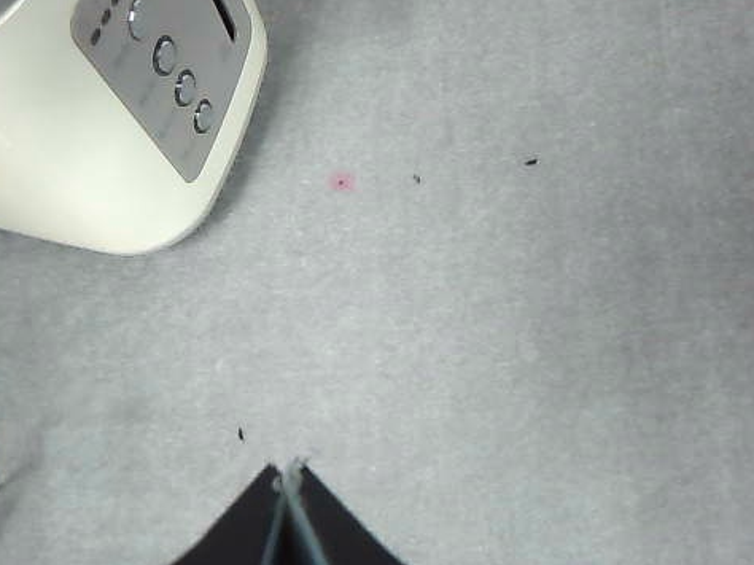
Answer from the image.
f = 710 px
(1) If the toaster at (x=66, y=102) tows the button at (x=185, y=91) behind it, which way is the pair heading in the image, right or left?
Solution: left
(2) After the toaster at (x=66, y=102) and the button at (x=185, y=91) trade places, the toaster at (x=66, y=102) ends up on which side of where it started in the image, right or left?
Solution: right
